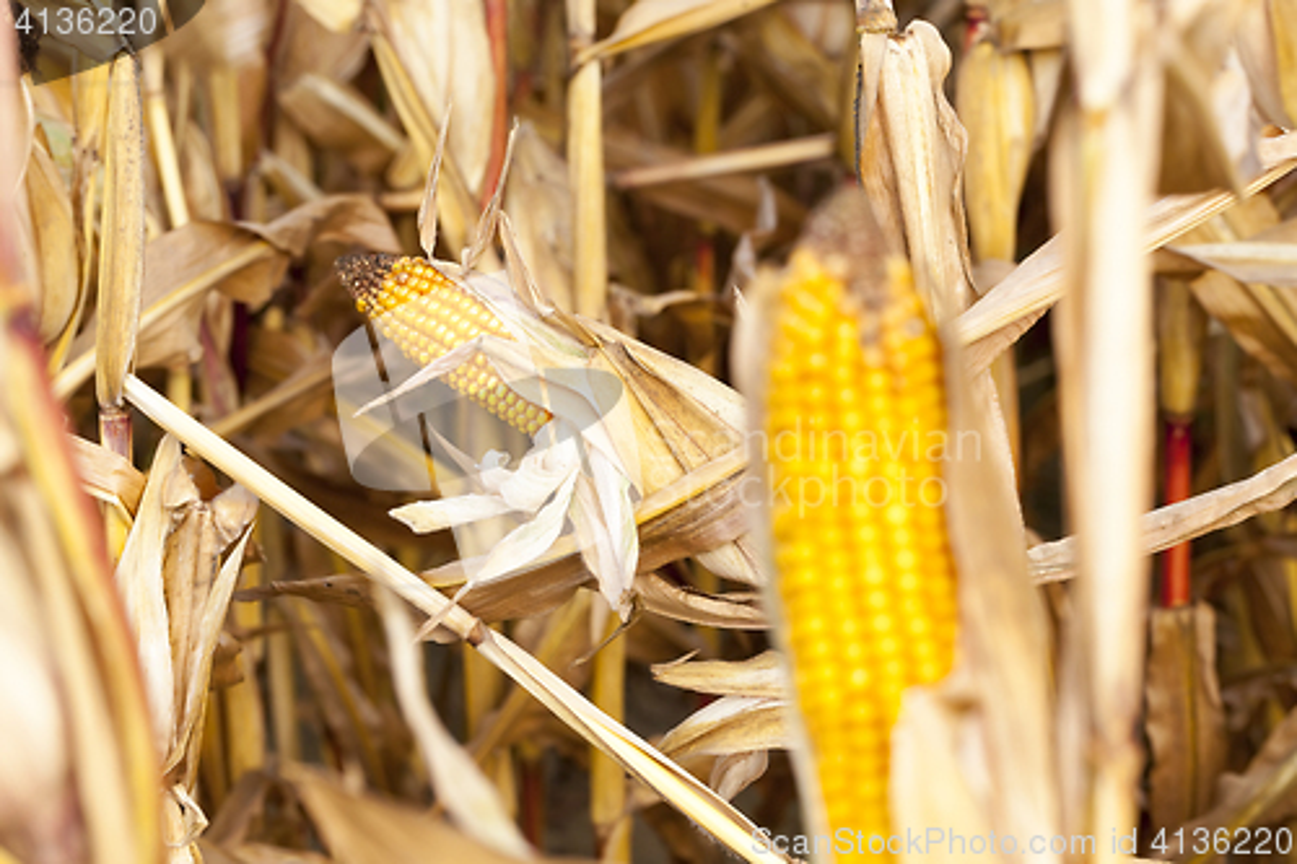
Not the length, the width: how wide is the corn cob tip at 437,328? Use a full sentence. Measured across, the corn cob tip at 437,328 comes to 1.4 inches.
Quick check: width of the small corn cob at 854,507? Use a full sentence. Width-wise, the small corn cob at 854,507 comes in at 1.8 inches.
Estimate the distance between the camera and the red stem at 1171,496. Use a full sentence. From where the picture was taken, the red stem at 1171,496 is about 30.3 inches away.
